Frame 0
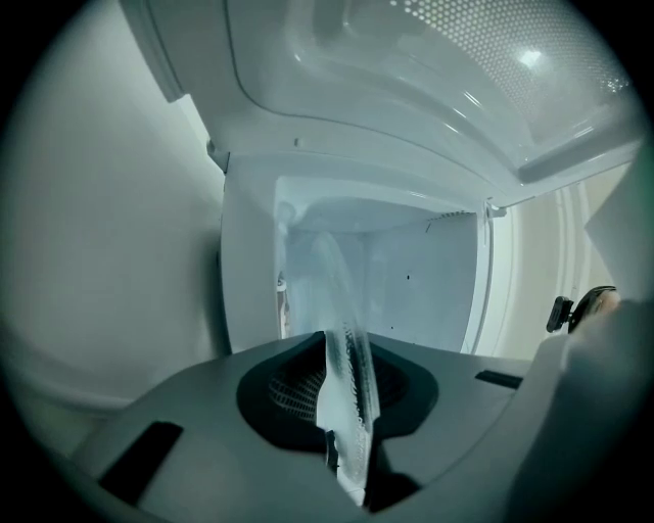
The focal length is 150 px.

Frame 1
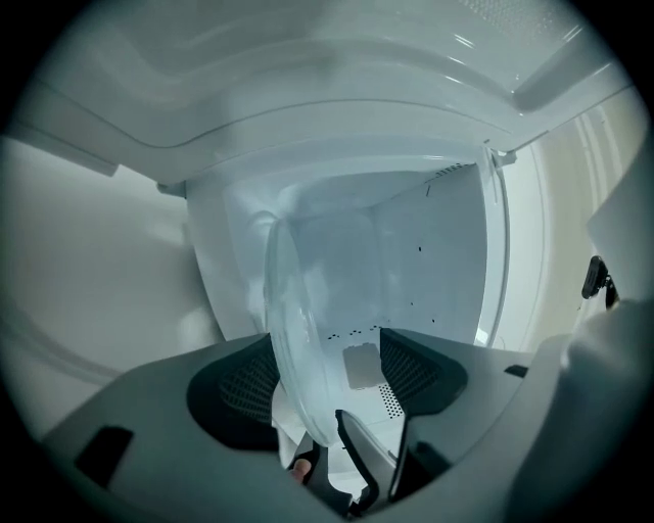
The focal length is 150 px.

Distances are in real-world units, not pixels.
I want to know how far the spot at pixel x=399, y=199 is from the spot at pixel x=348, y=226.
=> 4.7 in
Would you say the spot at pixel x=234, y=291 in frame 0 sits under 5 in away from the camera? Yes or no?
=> Yes
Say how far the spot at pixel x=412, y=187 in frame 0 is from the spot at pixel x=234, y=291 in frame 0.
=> 5.1 in
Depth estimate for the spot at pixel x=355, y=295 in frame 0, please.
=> 13.6 in
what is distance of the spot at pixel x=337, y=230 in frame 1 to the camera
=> 12.0 in
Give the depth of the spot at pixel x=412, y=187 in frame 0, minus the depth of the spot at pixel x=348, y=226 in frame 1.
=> -8.4 in
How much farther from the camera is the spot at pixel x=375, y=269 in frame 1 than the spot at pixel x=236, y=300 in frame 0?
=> 9.5 in
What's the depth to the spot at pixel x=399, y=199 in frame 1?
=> 8.2 in
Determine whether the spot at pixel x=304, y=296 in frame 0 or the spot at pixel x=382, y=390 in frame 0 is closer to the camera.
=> The spot at pixel x=382, y=390 in frame 0
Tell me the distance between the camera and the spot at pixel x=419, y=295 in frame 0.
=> 7.6 in
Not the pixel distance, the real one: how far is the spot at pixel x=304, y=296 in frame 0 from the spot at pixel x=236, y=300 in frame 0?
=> 8.0 in
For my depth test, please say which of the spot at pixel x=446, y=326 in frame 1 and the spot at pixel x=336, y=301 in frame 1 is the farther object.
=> The spot at pixel x=336, y=301 in frame 1
